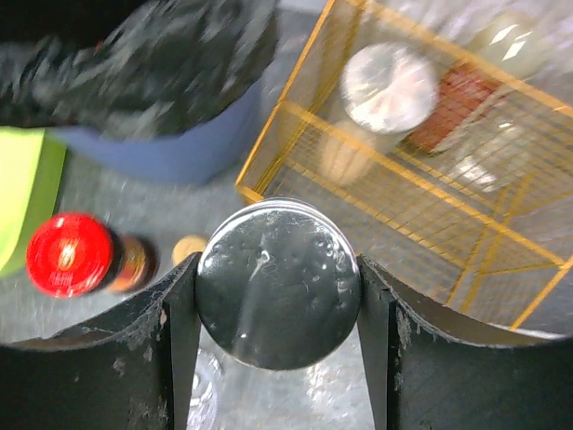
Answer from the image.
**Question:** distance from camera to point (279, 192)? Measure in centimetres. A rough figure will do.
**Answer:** 44 centimetres.

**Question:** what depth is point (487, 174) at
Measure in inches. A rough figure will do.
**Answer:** 15 inches.

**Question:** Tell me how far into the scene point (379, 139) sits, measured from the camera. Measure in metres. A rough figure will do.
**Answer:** 0.26 metres.

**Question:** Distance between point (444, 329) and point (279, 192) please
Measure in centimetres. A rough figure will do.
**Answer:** 37 centimetres.

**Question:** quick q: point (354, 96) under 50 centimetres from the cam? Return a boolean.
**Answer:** True

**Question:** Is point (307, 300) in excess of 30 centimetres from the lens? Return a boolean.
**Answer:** False

